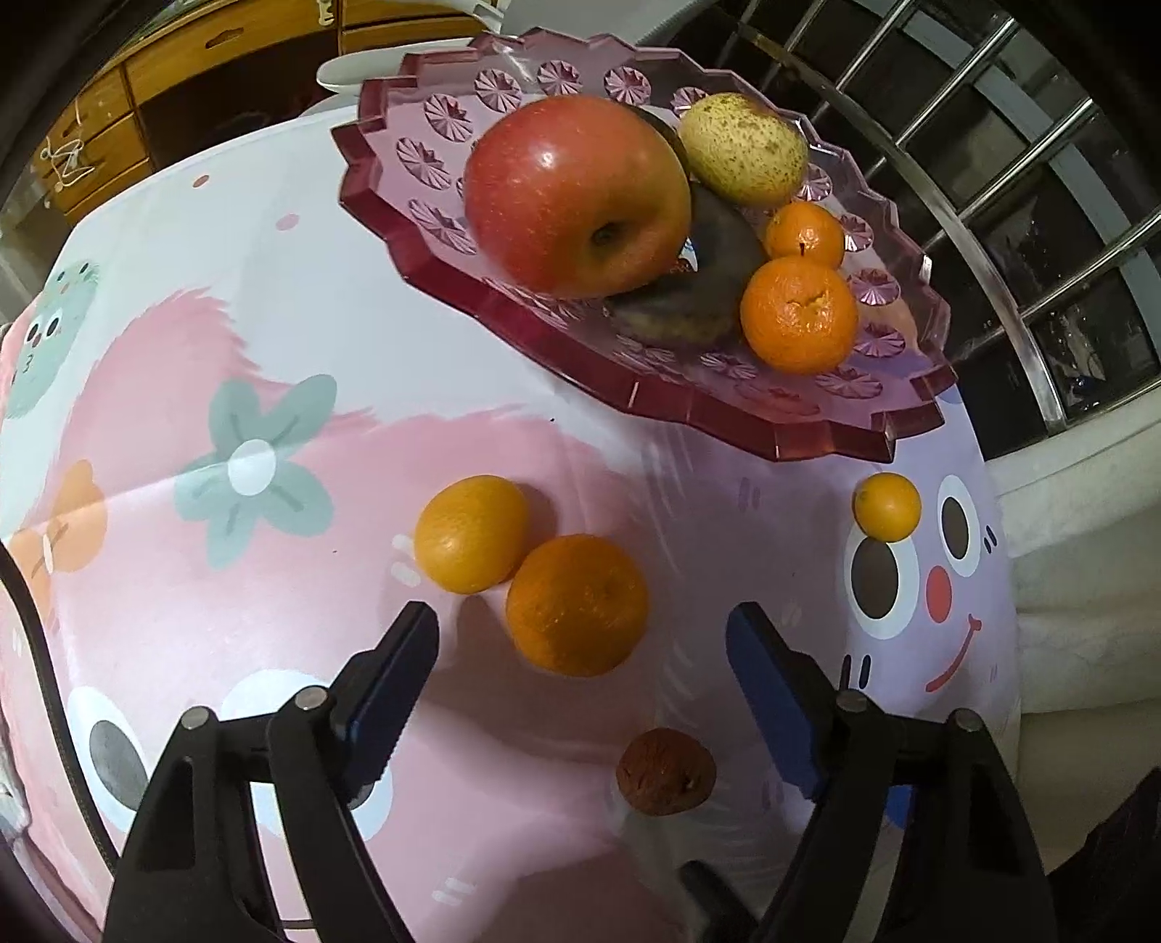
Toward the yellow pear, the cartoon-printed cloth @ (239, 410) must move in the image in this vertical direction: up.
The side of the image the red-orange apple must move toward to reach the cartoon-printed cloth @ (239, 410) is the left.
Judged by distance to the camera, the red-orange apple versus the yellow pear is closer.
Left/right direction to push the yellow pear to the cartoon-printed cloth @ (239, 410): left.
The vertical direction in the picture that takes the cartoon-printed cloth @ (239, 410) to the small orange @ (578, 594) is down.
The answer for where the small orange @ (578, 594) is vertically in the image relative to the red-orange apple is down.
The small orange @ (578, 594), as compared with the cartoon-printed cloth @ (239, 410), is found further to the right in the image.
